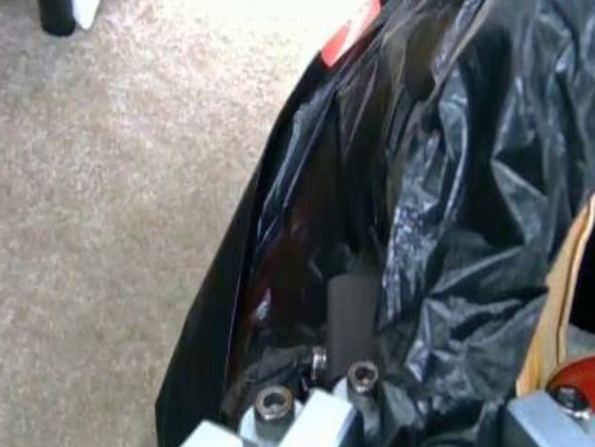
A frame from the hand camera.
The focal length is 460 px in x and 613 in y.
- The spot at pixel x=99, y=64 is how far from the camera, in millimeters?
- 429 mm
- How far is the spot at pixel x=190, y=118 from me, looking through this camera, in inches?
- 17.3 in
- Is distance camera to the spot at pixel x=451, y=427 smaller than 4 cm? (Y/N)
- N
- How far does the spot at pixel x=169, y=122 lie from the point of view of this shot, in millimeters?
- 431 mm
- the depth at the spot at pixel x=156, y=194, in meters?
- 0.402 m
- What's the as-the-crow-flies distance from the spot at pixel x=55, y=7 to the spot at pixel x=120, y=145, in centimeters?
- 9.7 cm
